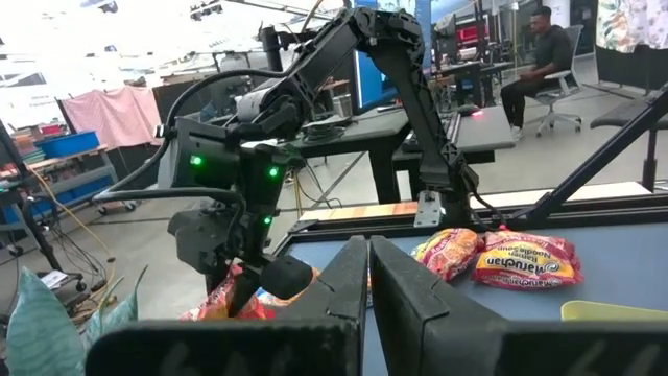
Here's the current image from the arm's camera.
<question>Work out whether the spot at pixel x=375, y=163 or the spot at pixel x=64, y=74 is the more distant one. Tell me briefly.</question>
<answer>My answer is the spot at pixel x=64, y=74.</answer>
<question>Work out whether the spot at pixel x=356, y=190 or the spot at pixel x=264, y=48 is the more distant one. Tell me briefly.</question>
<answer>My answer is the spot at pixel x=356, y=190.</answer>
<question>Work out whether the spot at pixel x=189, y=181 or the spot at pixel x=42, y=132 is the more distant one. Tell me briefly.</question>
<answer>My answer is the spot at pixel x=42, y=132.</answer>
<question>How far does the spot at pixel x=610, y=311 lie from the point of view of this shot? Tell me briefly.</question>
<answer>Approximately 33.5 cm.</answer>
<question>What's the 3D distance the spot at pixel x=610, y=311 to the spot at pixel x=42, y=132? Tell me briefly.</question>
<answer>approx 570.9 cm</answer>
